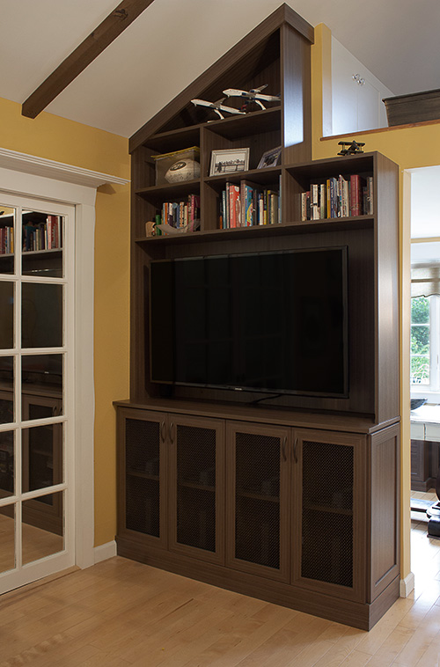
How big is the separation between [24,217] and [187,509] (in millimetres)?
1830

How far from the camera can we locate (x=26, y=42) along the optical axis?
273cm

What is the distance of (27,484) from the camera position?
314 cm

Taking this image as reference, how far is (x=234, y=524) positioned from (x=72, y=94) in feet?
8.00

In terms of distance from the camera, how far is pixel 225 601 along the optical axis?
2973mm

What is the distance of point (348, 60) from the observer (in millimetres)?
3484

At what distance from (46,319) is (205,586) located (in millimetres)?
1692

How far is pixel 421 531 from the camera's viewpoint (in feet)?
13.2

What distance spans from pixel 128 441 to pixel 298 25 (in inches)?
99.1

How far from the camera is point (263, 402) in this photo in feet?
11.1

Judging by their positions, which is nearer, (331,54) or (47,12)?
(47,12)

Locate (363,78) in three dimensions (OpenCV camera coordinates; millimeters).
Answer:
(922, -1633, 3748)

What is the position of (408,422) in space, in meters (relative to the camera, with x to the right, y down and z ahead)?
(1.01, 0.48, 3.12)

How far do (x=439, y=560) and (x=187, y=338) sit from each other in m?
2.01

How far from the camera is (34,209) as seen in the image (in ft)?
10.4

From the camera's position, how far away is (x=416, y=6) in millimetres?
3195

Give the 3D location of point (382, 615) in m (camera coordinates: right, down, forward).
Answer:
(0.78, 1.36, 2.81)

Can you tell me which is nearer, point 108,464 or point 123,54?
point 123,54

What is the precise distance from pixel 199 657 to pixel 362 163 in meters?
2.37

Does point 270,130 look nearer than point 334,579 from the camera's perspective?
No

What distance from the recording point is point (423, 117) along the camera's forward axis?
9.77 ft
